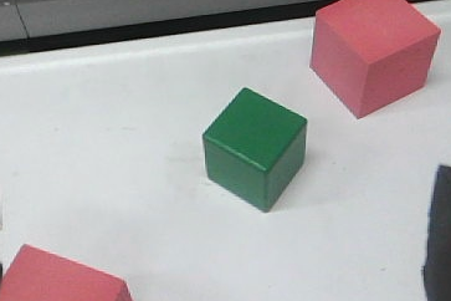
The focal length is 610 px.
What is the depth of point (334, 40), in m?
0.419
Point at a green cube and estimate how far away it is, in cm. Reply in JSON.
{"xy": [254, 144], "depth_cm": 37.2}
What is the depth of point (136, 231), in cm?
39.5
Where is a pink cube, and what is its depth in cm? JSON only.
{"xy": [375, 42], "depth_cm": 40.4}
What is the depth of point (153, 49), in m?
0.497
